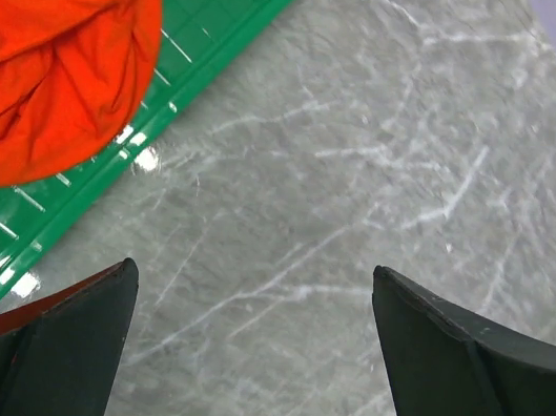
farther one between the point at [460, 125] and the point at [121, 84] - the point at [460, 125]
farther one between the point at [225, 85] and the point at [349, 319] - the point at [349, 319]
farther one between the point at [35, 389] and the point at [269, 393] - the point at [269, 393]
